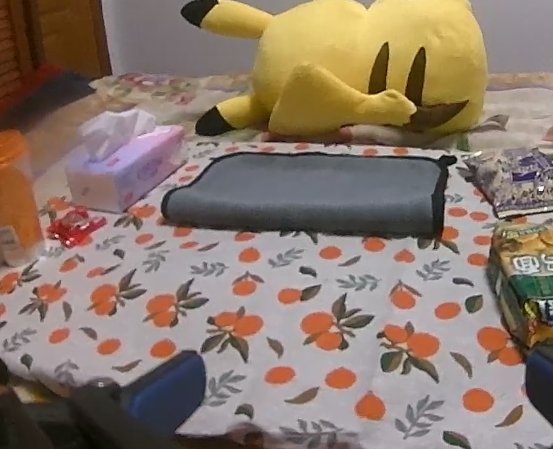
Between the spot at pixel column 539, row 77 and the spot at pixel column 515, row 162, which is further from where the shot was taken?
The spot at pixel column 539, row 77 is farther.
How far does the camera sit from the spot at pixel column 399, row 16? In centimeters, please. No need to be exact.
The spot at pixel column 399, row 16 sits about 71 centimeters away.
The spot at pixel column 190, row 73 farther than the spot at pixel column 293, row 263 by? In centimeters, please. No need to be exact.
160 centimeters.
